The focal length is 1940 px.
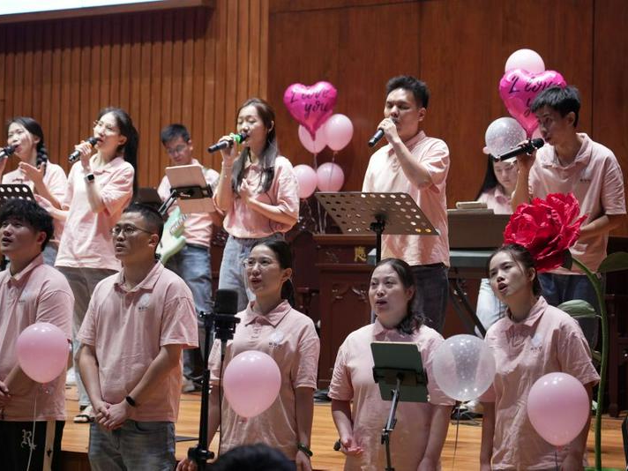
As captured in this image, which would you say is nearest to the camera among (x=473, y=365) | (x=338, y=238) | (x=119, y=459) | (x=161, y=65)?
(x=473, y=365)

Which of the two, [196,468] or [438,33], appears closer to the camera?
[196,468]

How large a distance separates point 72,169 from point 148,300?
10.1ft

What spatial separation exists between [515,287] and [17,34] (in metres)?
11.5

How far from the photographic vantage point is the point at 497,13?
13.4 meters

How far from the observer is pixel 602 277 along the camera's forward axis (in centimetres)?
846

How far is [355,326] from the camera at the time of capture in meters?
11.8

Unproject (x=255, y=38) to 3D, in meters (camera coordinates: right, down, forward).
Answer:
(-0.47, -1.57, 15.45)

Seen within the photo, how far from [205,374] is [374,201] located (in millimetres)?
1850

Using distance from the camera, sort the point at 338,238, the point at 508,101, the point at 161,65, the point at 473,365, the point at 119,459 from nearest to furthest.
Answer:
the point at 473,365 → the point at 119,459 → the point at 508,101 → the point at 338,238 → the point at 161,65

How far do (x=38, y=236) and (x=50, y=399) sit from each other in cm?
74

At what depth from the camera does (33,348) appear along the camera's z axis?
685 centimetres

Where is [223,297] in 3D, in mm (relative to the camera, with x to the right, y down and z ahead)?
(-283, 194, 6053)

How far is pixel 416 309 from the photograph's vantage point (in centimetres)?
711

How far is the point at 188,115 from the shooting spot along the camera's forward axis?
1583 centimetres

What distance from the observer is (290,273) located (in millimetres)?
7196

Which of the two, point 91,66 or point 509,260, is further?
point 91,66

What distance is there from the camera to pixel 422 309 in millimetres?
8008

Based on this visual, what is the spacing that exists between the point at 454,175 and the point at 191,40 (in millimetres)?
3228

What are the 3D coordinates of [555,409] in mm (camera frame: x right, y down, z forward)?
(710, 513, 5706)

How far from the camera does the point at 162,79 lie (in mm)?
16106

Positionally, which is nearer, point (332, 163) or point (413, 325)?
point (413, 325)

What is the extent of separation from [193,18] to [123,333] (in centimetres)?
924
